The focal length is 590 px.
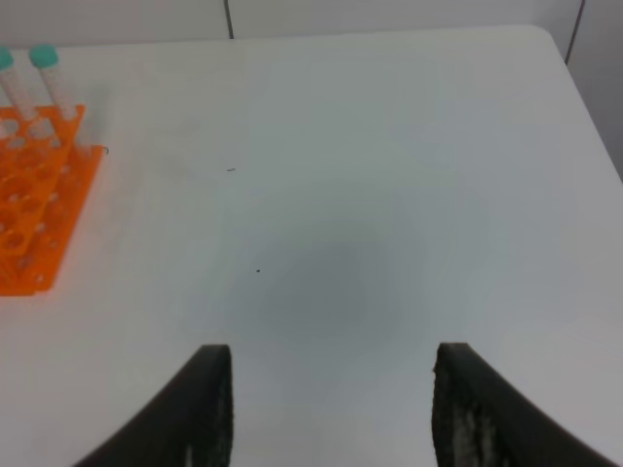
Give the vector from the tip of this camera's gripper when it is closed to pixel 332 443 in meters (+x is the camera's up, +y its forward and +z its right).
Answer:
(-0.099, 0.249, 0.009)

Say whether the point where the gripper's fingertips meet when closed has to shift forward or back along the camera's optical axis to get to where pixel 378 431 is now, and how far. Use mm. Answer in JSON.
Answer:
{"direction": "forward", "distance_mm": 252}

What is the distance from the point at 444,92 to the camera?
608 mm

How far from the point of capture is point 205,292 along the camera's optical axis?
450mm

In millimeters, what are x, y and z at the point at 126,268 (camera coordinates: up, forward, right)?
(-26, 469, -148)

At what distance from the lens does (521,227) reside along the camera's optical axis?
1.577 ft

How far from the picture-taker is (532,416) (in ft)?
0.292

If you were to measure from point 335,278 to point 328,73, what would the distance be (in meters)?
0.279

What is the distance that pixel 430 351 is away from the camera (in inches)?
16.06

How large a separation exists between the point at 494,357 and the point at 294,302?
5.73 inches

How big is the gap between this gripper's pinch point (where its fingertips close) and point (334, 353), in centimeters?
29.5

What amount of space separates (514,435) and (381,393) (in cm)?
31.5

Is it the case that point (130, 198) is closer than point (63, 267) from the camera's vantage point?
No

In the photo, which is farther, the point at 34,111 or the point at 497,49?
the point at 497,49

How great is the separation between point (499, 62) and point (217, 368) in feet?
2.019

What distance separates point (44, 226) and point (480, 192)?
0.359 meters

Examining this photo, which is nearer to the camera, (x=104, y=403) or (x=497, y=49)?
(x=104, y=403)

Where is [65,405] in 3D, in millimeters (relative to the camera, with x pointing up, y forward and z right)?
(-113, 394, -163)

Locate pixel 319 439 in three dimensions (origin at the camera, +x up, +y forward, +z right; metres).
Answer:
(-0.127, 0.371, 0.004)

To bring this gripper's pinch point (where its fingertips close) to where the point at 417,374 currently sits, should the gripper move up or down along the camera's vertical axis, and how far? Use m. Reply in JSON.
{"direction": "down", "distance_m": 0.063}

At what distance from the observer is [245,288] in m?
0.451

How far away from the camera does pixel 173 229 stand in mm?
495

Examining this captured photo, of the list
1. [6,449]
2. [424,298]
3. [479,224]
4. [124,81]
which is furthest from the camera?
[124,81]

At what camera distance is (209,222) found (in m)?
0.499

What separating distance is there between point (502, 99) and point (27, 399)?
49.4 cm

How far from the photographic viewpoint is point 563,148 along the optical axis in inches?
21.45

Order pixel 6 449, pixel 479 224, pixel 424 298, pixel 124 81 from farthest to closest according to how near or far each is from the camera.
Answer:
1. pixel 124 81
2. pixel 479 224
3. pixel 424 298
4. pixel 6 449
